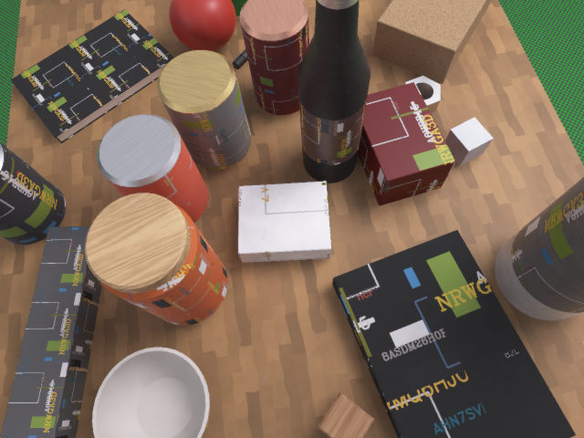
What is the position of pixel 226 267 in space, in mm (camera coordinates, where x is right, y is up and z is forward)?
(-67, -50, 437)

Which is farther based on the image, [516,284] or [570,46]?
[570,46]

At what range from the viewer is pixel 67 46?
54.9 centimetres

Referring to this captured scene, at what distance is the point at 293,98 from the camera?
1.564 feet

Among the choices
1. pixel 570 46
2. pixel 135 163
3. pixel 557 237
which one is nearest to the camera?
pixel 557 237

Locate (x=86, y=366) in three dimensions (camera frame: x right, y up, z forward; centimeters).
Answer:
(-19.4, -13.9, 40.3)

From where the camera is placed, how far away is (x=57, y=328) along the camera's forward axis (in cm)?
38.6

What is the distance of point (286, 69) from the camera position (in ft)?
1.42

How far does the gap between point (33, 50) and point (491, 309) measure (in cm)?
63.3

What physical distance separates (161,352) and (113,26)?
0.43m

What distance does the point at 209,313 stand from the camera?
0.41 meters

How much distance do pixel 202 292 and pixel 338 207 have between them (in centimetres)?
17.6

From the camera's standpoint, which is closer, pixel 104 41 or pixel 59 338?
pixel 59 338

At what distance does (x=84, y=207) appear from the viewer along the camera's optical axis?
1.553 feet

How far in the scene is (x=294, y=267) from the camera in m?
0.43

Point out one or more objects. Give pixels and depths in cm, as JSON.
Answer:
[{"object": "box", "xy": [402, 145], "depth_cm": 41.6}, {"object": "can", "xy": [206, 108], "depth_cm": 38.4}, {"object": "book", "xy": [445, 348], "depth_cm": 37.4}]

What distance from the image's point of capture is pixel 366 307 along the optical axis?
0.39 m

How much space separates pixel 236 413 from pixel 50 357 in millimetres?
171
